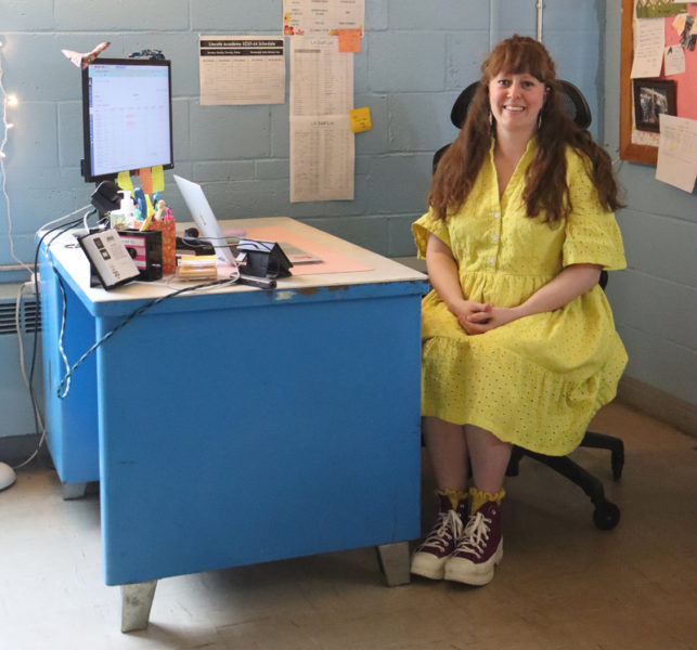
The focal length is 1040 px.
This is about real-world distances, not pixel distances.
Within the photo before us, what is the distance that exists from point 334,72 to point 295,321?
4.65 ft

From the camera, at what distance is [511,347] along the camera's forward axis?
2.43 metres

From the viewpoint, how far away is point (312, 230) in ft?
10.1

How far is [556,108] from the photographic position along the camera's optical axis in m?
2.57

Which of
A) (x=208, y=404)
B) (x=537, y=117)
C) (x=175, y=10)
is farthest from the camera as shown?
(x=175, y=10)

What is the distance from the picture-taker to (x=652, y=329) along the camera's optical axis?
142 inches

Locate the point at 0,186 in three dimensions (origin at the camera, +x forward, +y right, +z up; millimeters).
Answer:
(3111, -1039, 413)

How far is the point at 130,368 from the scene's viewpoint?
6.93 feet

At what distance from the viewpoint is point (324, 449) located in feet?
7.55

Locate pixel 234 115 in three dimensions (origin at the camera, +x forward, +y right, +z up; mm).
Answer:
(3311, -362, 666)

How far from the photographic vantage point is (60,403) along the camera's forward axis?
2.74 m

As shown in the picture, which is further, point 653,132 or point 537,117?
point 653,132

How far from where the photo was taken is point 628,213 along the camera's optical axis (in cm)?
365

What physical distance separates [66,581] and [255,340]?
79 centimetres

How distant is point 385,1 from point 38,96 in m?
1.15

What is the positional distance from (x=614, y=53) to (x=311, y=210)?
1.20 meters

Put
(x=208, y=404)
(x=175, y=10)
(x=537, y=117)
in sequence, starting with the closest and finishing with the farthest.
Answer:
(x=208, y=404) < (x=537, y=117) < (x=175, y=10)

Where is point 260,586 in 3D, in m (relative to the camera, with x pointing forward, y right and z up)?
(2.43, -0.20, -0.61)

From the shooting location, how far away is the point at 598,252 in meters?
2.47

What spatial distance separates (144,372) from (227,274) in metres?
0.30

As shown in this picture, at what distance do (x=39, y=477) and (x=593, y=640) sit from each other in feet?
5.66

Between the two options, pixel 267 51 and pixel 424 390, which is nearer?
pixel 424 390

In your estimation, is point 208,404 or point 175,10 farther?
point 175,10
